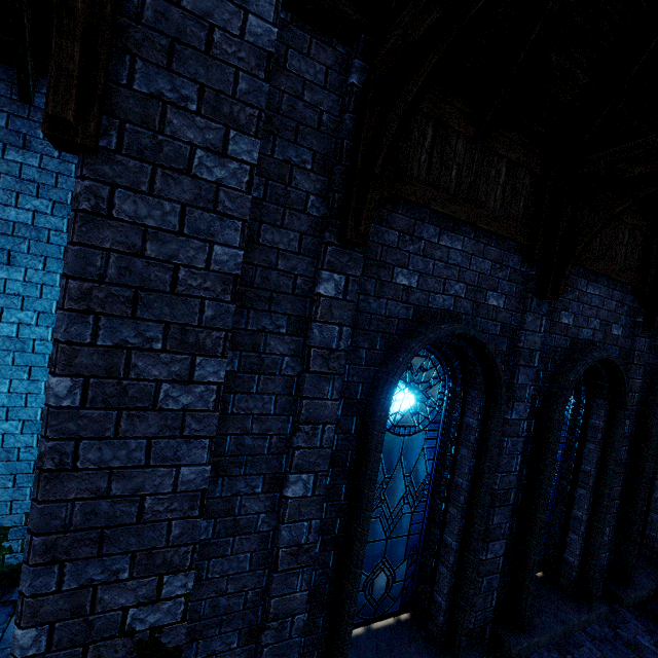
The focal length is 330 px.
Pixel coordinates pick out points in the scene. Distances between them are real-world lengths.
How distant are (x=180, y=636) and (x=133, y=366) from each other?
202 cm

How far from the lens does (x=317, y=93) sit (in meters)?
2.95

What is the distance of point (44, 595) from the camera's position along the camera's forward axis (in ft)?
6.58

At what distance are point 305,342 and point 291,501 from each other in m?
1.52

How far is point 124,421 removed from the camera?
6.89ft

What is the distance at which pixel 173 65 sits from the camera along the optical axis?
2035 mm

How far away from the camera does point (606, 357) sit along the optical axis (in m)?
4.89

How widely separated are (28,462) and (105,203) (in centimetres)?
484

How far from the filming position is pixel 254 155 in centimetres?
229

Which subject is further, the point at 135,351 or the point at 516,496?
the point at 516,496

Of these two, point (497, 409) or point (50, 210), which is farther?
point (50, 210)

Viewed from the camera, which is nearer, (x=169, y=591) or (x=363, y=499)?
(x=169, y=591)

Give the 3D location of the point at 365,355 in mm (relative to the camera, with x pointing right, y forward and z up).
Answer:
(379, 3418, -272)

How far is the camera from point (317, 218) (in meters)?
3.05

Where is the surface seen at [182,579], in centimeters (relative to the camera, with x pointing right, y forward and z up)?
(-104, 235, -178)

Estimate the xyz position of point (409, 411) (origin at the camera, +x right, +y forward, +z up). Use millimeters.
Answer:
(1042, 4246, -1068)

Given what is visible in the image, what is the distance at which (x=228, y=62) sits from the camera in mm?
2164

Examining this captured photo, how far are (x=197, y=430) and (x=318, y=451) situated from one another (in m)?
1.32

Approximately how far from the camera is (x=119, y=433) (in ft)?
6.88

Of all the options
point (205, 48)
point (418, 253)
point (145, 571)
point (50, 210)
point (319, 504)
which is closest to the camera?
point (205, 48)

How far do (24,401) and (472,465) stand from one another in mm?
6165

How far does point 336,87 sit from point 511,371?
3.92 meters

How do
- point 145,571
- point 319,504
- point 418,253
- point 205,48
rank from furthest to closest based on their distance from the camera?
point 418,253, point 319,504, point 145,571, point 205,48
